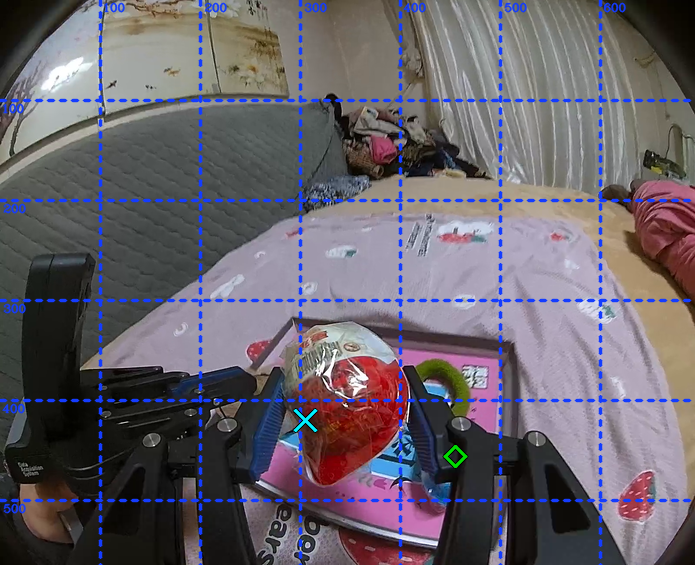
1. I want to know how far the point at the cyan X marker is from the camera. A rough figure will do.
4 in
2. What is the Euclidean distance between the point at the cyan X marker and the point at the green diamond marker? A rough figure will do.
2 in
